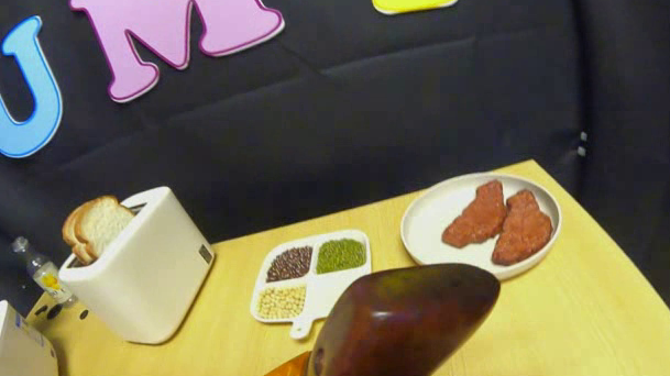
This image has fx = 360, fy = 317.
Out of pixel [457, 162] and pixel [343, 50], which is closer in? Answer in JSON.
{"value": "pixel [343, 50]"}
From where this photo was taken, how far away is pixel [81, 199] (meters)? Roughly is fine. Answer in JSON.
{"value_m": 0.65}
Give me the direct distance from pixel [380, 170] to pixel [457, 162]. (Unit: meters) Roughly is fine. Answer in JSON.
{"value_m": 0.16}
How far off is pixel [522, 251] from whoever took this picture (meters)? Roughly is fine. Answer in JSON.
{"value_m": 0.34}
Tell me the distance from the viewpoint to pixel [523, 260]. (Unit: meters) Roughly is fine. Answer in JSON.
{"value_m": 0.33}
Does pixel [190, 54] or pixel [380, 170] sit farther from the camera? Answer in JSON.
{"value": "pixel [380, 170]"}
